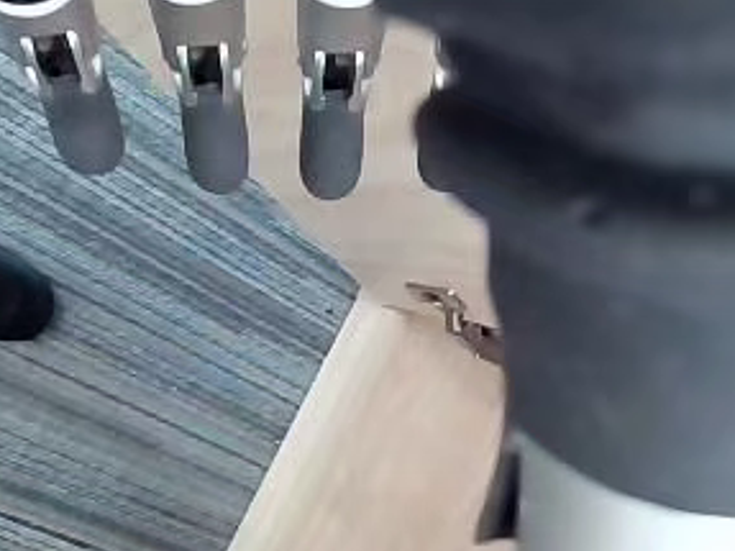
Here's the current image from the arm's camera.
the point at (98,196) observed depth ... 59 cm
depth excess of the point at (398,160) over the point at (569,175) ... 35 cm
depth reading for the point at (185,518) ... 65 cm
